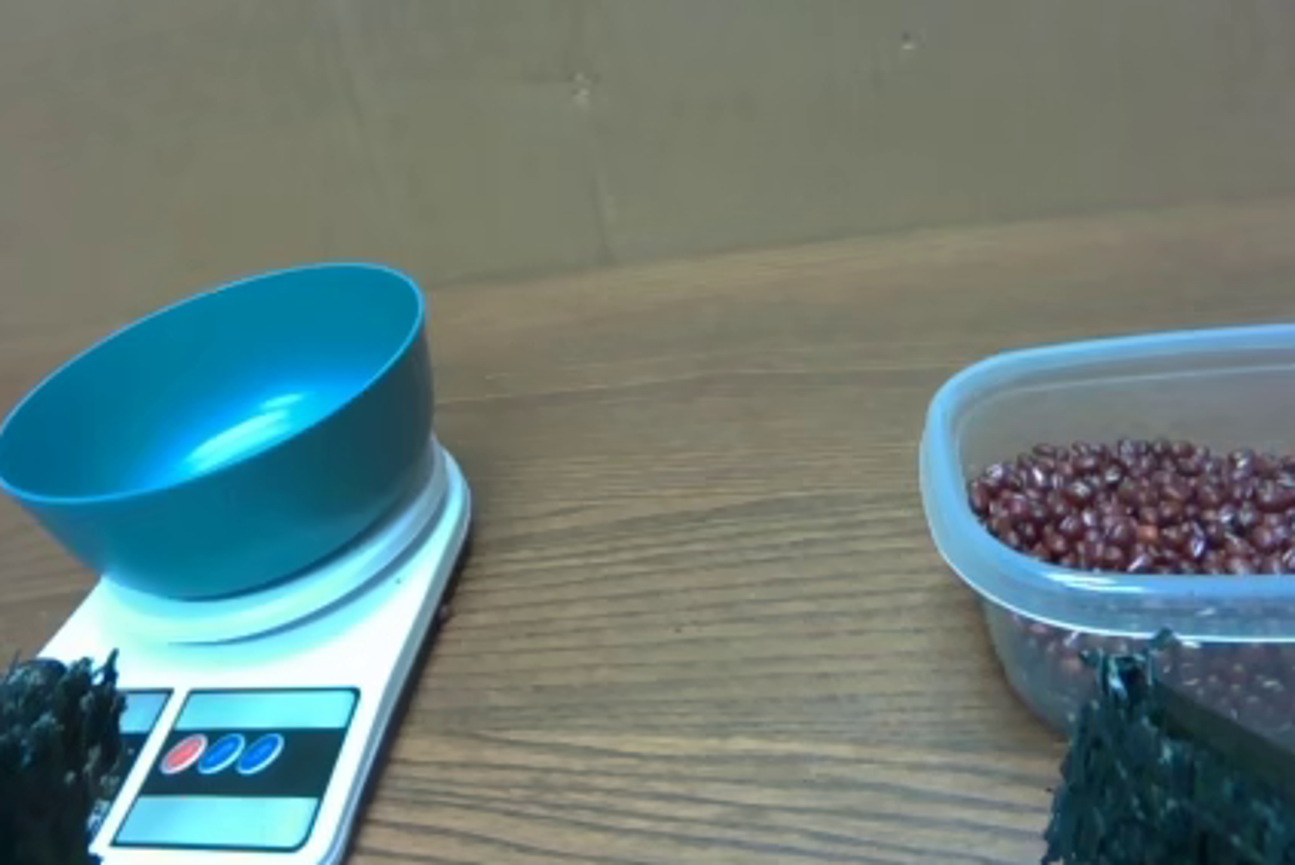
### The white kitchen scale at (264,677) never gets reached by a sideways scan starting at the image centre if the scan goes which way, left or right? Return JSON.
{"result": "right"}

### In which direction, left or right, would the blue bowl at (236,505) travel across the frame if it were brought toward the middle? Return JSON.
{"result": "right"}

